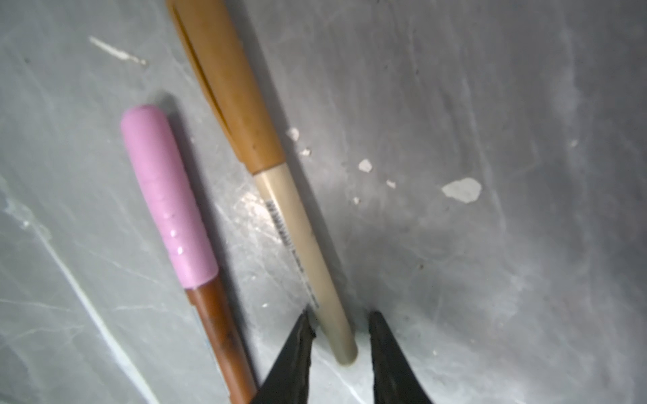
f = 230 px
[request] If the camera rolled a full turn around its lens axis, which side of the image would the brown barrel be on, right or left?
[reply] left
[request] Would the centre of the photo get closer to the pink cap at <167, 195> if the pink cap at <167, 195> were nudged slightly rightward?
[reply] yes
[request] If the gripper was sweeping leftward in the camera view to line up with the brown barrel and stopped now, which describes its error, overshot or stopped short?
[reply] stopped short
